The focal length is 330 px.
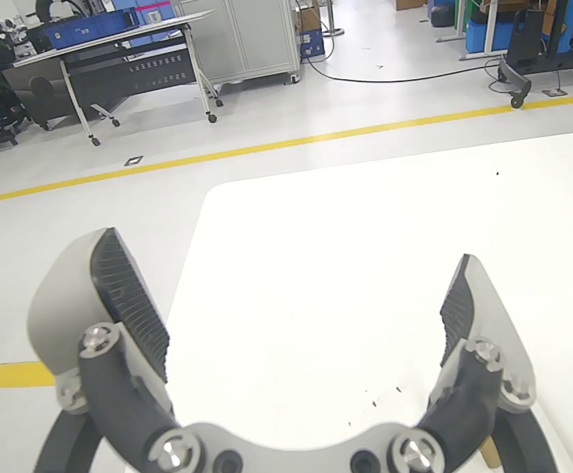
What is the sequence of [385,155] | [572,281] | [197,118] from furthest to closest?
[197,118] → [385,155] → [572,281]

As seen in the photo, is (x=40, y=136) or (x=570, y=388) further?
(x=40, y=136)

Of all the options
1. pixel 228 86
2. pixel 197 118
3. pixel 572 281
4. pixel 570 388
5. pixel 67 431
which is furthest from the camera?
pixel 228 86

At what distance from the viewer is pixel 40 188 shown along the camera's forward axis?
236.8 cm

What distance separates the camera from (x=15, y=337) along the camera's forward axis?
4.487 feet

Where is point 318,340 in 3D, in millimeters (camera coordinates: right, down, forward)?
(30, 97, 303)

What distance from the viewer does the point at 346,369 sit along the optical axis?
0.278m

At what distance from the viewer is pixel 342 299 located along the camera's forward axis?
329mm

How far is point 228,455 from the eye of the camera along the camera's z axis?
6.2 cm

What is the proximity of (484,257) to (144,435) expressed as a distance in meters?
0.355

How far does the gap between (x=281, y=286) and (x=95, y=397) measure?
0.946ft

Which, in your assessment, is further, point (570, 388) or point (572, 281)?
point (572, 281)

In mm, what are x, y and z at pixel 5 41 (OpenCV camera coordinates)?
(-2640, -1829, 2996)

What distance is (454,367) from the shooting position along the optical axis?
0.262ft

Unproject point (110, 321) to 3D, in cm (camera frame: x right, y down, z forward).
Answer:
(-4.8, 2.3, 8.9)

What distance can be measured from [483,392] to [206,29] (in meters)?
3.196

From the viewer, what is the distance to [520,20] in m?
1.749

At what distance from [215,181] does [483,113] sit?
1692 mm

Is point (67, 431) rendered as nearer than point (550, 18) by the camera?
Yes

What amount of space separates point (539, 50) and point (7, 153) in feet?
14.322

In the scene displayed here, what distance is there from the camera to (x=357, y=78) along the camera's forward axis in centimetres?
273.3

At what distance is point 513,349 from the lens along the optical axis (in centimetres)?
8.3

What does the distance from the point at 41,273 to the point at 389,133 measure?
205.8 centimetres
